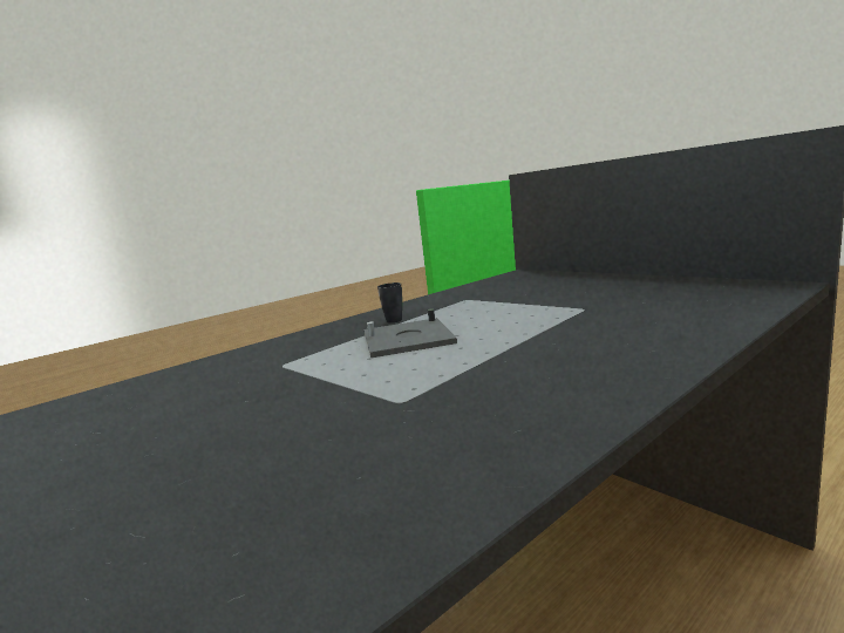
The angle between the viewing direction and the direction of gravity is 76 deg.
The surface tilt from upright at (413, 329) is 87 deg.
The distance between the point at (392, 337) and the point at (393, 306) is 16.2 centimeters.
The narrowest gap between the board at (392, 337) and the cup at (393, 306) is 6.5 centimeters.
